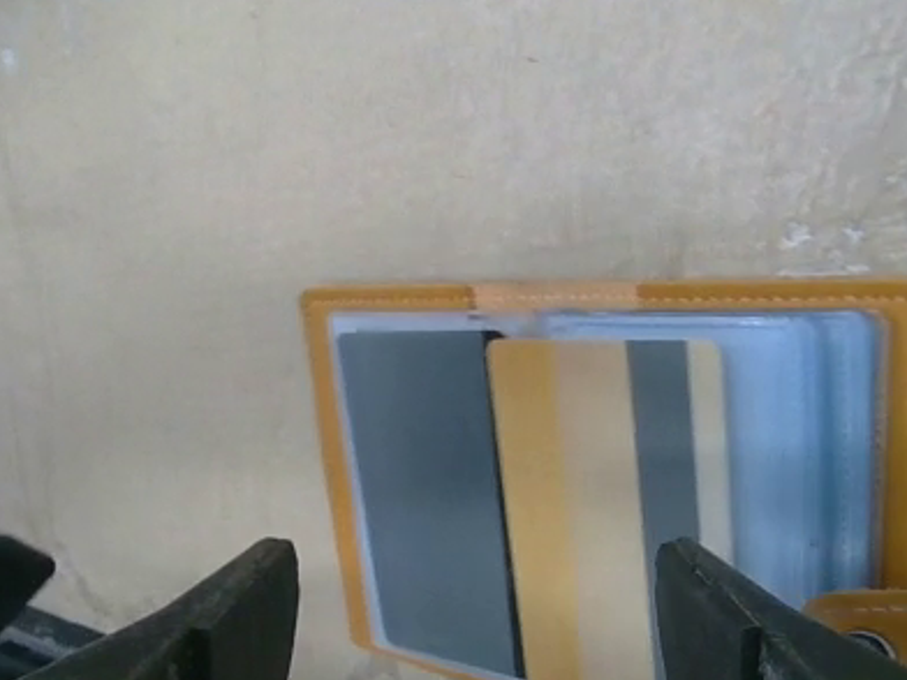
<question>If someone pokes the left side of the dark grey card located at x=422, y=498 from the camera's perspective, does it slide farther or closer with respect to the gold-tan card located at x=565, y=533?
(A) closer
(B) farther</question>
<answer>A</answer>
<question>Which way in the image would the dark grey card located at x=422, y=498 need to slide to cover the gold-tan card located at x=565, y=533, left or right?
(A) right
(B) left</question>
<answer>A</answer>
